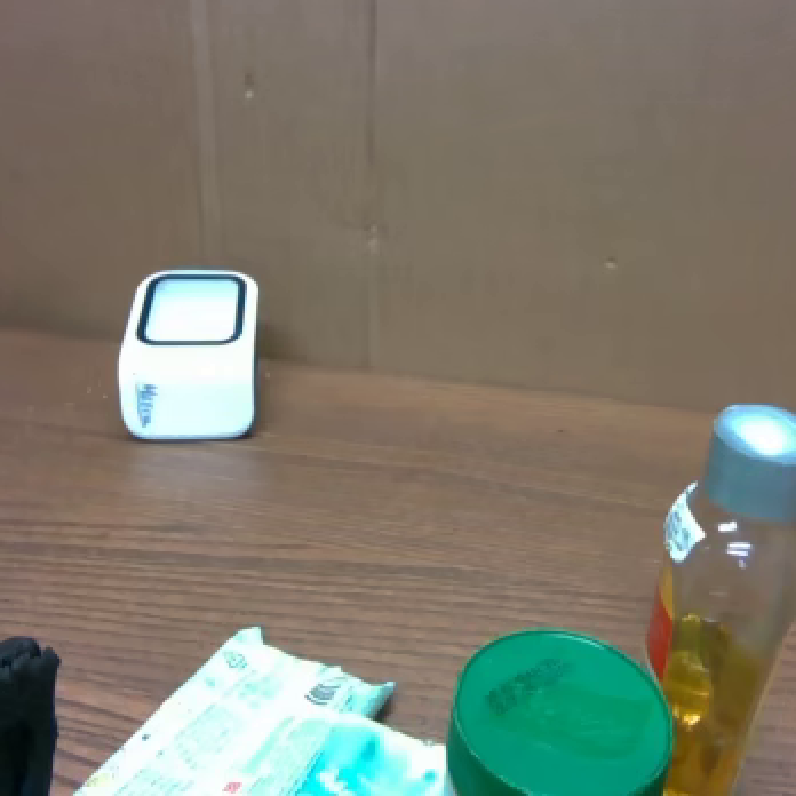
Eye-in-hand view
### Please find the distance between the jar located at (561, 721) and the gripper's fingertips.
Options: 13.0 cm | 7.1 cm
13.0 cm

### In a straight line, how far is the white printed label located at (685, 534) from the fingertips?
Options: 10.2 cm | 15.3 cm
15.3 cm

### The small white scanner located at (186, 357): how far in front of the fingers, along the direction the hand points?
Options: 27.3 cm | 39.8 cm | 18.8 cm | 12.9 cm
39.8 cm

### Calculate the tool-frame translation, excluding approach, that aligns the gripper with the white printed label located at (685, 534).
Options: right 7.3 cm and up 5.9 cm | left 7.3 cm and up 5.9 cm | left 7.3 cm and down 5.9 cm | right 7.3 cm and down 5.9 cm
right 7.3 cm and down 5.9 cm

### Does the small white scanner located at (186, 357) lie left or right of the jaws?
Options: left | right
left

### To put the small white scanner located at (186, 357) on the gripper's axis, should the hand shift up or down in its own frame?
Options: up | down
down

